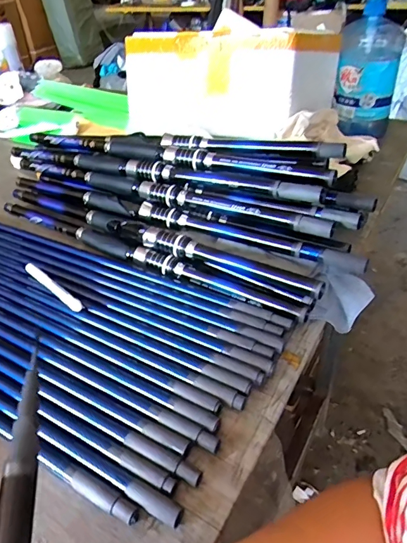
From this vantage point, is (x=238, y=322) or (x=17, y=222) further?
(x=17, y=222)

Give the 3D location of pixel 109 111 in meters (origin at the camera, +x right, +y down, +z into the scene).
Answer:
(-0.237, -0.404, 1.050)

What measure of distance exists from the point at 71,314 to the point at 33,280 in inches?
3.51

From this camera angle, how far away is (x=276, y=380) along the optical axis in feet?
1.36

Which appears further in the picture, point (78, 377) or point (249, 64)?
point (249, 64)

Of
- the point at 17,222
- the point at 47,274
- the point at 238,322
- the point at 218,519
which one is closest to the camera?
the point at 218,519

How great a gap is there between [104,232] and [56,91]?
0.67 m

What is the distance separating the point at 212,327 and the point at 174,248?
0.399 ft

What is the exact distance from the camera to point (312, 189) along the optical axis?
47.9 cm

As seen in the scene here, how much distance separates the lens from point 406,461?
13.05 inches

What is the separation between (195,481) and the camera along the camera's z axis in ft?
1.09

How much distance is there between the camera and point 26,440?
249mm

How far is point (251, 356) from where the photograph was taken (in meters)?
0.42

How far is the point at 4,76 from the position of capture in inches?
42.26

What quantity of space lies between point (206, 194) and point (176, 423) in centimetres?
30.4

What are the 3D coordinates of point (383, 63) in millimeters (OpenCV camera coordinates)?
(323, -373, 779)

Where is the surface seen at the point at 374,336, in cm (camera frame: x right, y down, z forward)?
(61.6, 23.3, 158.9)

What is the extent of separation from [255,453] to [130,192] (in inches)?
15.04

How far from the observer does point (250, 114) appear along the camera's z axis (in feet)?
2.36

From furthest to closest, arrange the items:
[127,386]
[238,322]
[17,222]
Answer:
[17,222]
[238,322]
[127,386]

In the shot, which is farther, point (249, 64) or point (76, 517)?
point (249, 64)

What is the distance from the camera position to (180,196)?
1.834 feet

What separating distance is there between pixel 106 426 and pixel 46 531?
3.42 inches
